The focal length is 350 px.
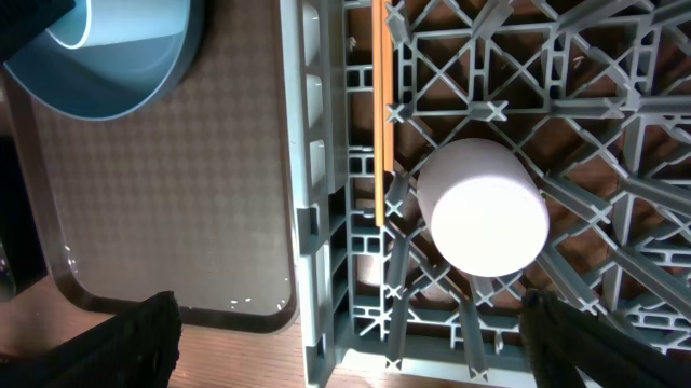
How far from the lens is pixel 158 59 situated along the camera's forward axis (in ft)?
1.022

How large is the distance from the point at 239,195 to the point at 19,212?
25.7 centimetres

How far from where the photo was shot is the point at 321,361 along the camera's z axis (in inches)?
9.49

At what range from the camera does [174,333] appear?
0.094m

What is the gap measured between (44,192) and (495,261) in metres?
0.447

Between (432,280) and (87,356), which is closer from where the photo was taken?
(87,356)

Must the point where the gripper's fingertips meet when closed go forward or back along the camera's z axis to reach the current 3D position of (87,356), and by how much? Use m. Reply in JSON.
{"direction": "back", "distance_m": 0.032}

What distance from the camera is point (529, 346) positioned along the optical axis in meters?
0.092

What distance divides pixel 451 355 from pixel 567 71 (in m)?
0.234

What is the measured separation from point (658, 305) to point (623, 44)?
0.181 m

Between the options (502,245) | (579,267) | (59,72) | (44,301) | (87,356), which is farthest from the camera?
(44,301)

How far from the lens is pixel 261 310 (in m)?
0.351

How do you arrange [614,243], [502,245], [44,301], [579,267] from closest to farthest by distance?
[502,245] < [614,243] < [579,267] < [44,301]

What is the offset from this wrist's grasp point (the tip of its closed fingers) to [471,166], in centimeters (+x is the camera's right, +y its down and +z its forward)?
(6.9, -4.9, 9.3)

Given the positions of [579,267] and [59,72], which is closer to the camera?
[579,267]

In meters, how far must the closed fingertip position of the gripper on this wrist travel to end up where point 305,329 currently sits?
0.144

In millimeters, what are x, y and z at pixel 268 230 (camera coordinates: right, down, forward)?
(-69, 35, 327)

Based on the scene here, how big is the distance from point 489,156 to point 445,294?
146 mm

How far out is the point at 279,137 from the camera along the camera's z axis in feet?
0.993

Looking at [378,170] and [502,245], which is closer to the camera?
[502,245]

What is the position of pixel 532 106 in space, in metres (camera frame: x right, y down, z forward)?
(0.134, -0.061, 0.244)

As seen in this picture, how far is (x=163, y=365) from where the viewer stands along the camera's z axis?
8.8cm

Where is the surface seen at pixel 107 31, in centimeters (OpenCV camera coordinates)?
(-15.6, -10.7, 23.0)

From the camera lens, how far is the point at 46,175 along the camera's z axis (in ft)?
1.227

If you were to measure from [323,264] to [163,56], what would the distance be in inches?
9.24

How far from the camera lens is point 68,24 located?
23.7 cm

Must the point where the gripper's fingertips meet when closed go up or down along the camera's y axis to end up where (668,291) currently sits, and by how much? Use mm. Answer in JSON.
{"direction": "down", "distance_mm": 21}
